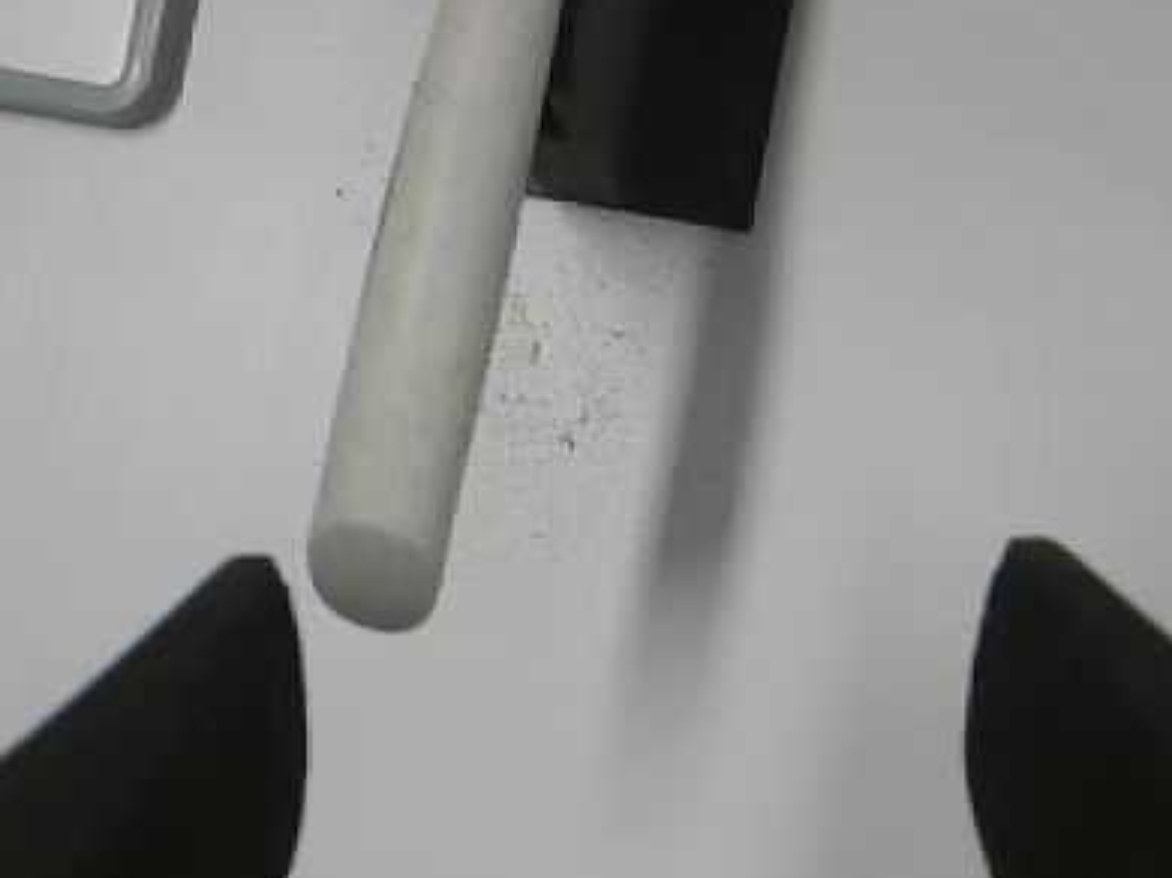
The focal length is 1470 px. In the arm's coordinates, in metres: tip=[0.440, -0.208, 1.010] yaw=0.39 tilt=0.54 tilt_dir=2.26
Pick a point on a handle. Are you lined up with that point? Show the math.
Handle: pixel (440, 266)
Spot straight below the gripper: (792, 550)
Error right in the picture ≈ -0.039 m
Error up in the picture ≈ 0.045 m
Picture right, in the arm's axes = (cos(yaw), sin(yaw)) = (cos(0.39), sin(0.39)) = (0.925, 0.380)
Picture up, in the arm's axes = (-sin(yaw), cos(yaw)) = (-0.380, 0.925)
Move = error right * picture right + error up * picture up = -0.039 * (0.925, 0.380) + 0.045 * (-0.380, 0.925) = (-0.053, 0.027) m
New position = tip + move = (0.440, -0.208) + (-0.053, 0.027) = (0.387, -0.181) m
Distance to move = sqrt((-0.053)^2 + 0.027^2) = 0.059 m
Lined up (within 0.02 m)? 0.059 >= 0.02, so no
